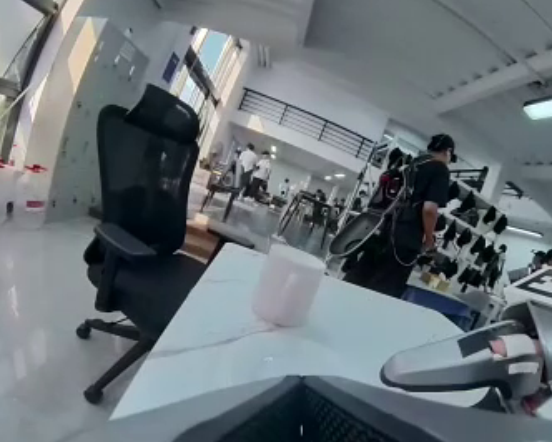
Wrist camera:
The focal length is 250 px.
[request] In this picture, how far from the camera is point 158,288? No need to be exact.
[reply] 80 cm.
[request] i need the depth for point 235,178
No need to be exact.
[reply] 335 cm.
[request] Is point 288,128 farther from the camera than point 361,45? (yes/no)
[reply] Yes.
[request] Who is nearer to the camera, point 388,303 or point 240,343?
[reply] Point 240,343.
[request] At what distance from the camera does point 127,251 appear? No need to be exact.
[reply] 58 cm.
